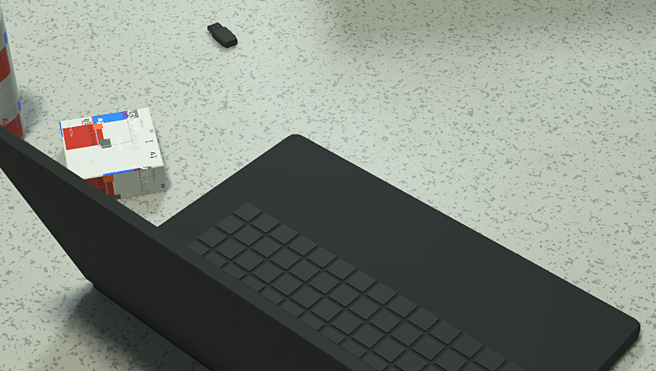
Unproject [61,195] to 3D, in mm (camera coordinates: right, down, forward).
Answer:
(-156, 6, 734)

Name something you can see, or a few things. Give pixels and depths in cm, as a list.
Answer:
- USB stick [222,35]: 115.3 cm
- box [115,152]: 99.3 cm

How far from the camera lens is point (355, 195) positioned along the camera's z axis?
0.976 m

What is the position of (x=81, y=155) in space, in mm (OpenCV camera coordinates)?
(-195, -24, 990)

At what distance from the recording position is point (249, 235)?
3.086 ft

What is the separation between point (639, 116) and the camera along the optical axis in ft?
3.518

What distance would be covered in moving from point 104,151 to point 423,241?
265 millimetres

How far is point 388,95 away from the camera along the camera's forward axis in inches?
43.14

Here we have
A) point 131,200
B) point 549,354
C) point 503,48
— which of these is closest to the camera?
point 549,354

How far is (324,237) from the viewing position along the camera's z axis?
0.940m

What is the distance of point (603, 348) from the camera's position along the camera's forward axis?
85.6cm

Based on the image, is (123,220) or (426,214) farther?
(426,214)

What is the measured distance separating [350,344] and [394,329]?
0.035 m

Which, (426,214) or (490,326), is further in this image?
(426,214)

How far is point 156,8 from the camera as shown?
1203 mm

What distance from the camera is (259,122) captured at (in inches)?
42.00

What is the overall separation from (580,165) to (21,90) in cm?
48.8

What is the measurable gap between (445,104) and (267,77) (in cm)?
16.1
